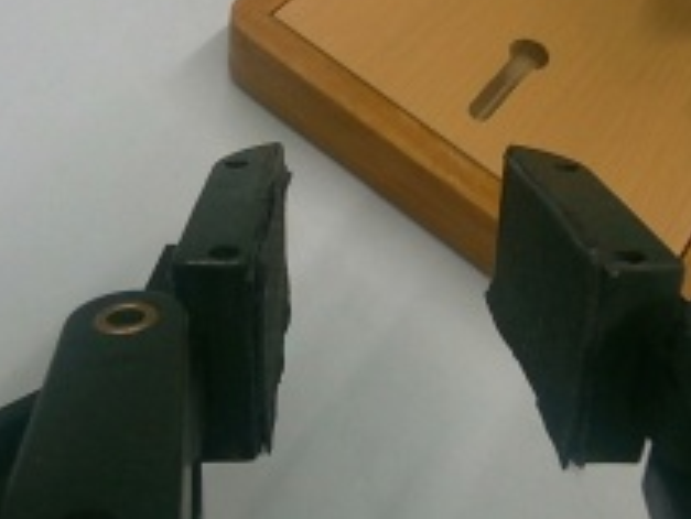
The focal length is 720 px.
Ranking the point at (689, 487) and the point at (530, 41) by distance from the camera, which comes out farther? the point at (530, 41)
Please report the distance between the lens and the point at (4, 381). approx. 137 millimetres
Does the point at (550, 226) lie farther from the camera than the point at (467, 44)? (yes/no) no
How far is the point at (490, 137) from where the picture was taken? approx. 165 millimetres
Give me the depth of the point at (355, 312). approx. 156 millimetres
